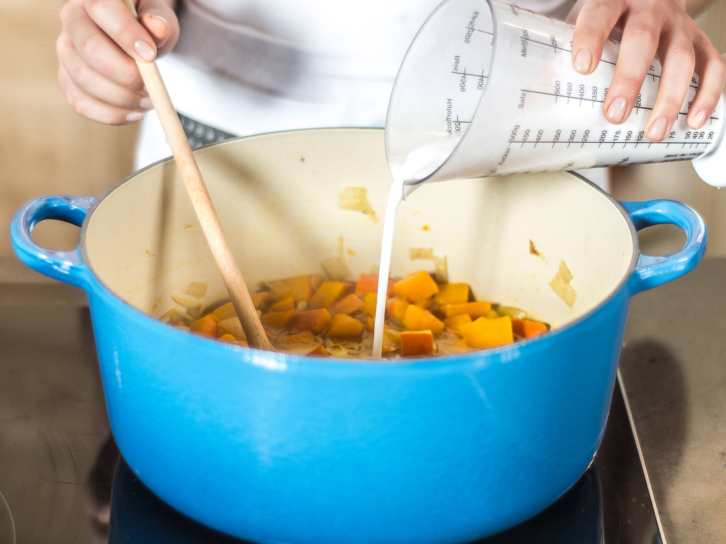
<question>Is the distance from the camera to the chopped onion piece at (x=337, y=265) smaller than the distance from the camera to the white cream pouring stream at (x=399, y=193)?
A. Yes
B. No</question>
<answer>B. No</answer>
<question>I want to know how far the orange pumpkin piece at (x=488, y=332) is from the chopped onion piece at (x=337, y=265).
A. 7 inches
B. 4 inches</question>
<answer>B. 4 inches</answer>
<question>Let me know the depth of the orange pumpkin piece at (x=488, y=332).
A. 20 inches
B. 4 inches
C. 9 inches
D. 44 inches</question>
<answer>A. 20 inches</answer>
